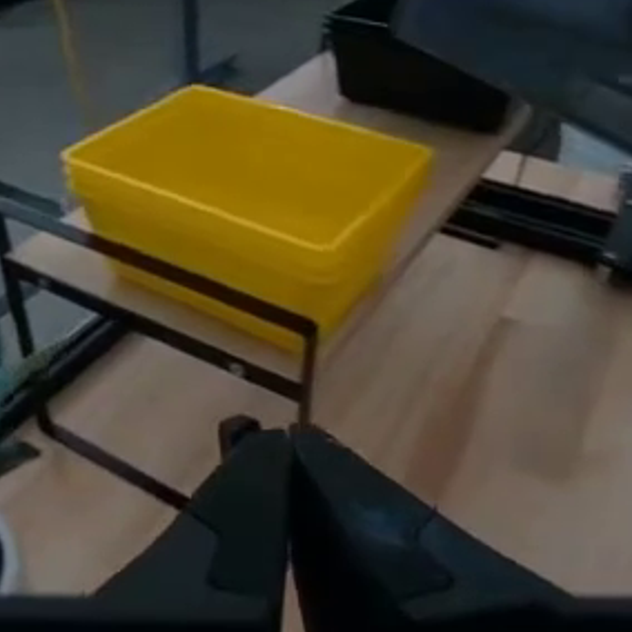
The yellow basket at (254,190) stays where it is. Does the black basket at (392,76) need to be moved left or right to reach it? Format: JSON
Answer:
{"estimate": "left"}
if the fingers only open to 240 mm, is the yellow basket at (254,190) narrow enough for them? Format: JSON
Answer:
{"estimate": true}
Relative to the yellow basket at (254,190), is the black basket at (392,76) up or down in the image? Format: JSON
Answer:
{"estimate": "up"}
